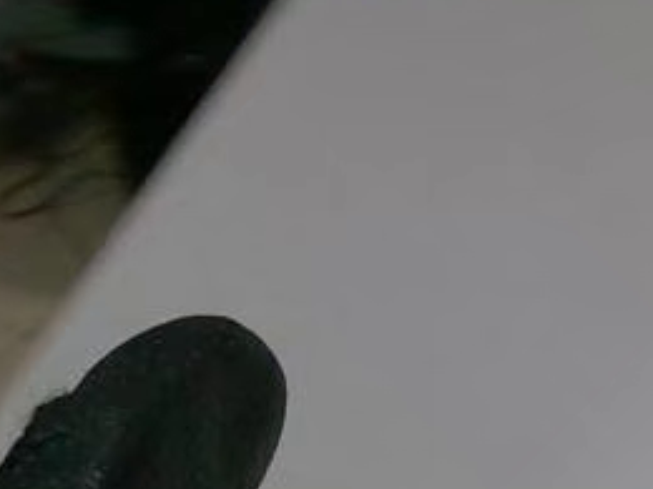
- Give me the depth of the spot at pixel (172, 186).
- roughly 463 mm
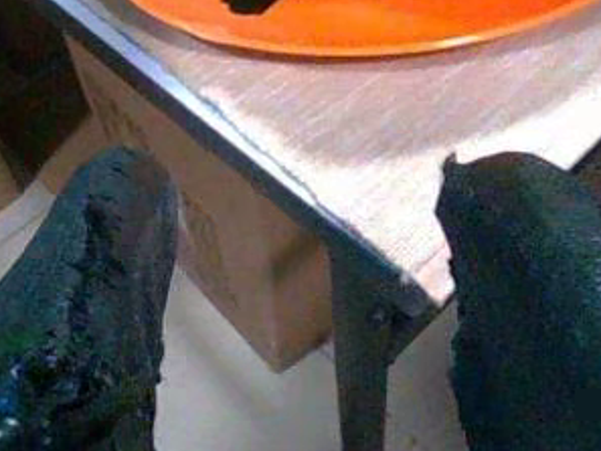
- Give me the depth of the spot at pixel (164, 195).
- roughly 94 mm
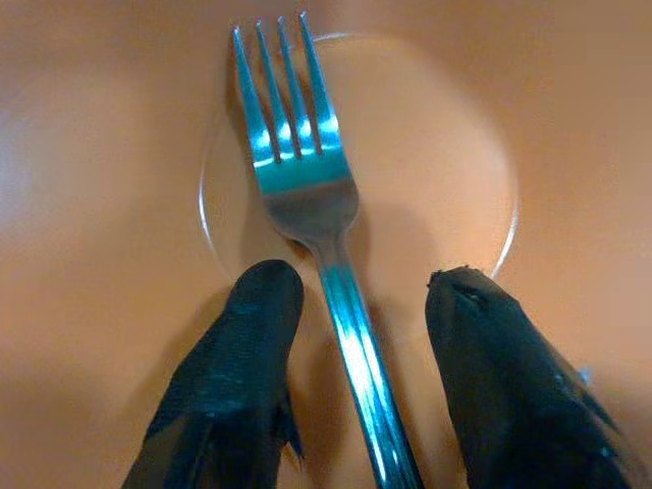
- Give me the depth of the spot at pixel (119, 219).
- roughly 110 mm
